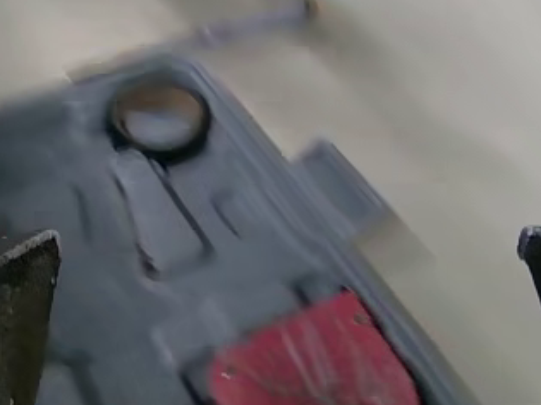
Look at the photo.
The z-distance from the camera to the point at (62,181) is 0.26m.
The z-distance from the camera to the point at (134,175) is 0.27m.
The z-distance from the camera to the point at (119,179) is 0.27m.
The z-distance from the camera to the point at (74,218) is 0.25m.
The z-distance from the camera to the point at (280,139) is 0.30m.
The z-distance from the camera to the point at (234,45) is 0.34m.
